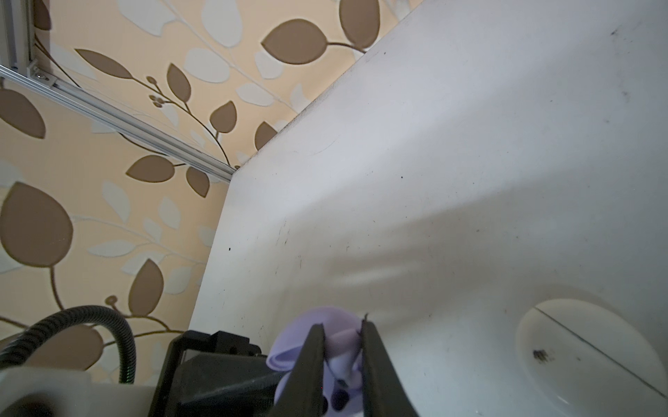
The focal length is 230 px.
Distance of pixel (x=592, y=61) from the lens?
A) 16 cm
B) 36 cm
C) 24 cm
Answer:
A
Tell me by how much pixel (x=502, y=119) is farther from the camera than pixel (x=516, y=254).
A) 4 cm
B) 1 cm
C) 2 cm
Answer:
A
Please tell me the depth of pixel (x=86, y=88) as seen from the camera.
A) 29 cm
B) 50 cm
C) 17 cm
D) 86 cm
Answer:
B
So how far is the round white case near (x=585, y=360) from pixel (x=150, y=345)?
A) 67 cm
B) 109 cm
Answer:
A
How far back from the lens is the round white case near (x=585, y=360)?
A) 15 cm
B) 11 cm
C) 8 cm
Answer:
B
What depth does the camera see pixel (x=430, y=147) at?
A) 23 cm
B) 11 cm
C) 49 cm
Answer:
A
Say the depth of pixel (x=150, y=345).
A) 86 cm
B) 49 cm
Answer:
B
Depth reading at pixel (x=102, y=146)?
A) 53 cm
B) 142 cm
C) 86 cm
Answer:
A
